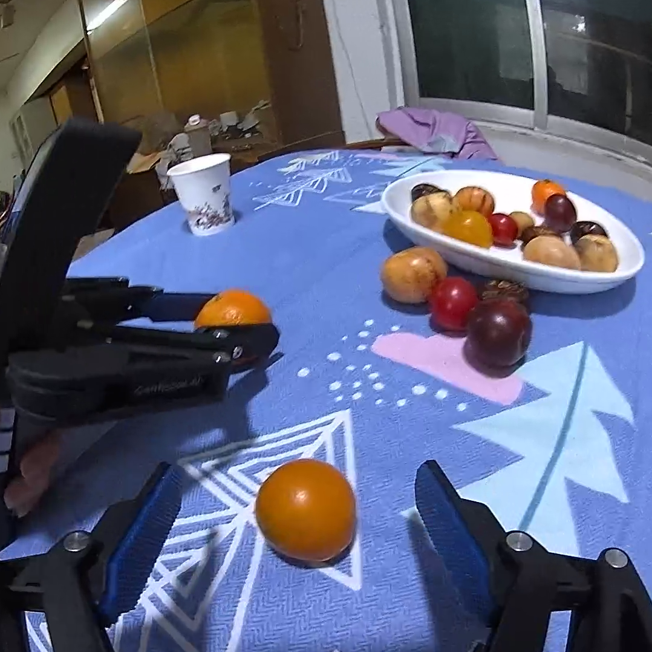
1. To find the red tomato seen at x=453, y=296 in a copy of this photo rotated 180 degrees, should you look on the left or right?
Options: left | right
left
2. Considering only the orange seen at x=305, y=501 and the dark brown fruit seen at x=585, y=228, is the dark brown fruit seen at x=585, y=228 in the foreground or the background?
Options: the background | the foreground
the background
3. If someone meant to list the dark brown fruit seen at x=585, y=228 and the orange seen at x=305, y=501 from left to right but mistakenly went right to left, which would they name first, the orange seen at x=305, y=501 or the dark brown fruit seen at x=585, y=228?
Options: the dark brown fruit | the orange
the dark brown fruit
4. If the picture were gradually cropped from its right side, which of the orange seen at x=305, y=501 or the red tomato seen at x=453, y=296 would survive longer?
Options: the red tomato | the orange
the orange
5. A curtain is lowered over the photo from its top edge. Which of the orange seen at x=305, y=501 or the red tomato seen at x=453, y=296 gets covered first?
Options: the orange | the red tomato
the red tomato
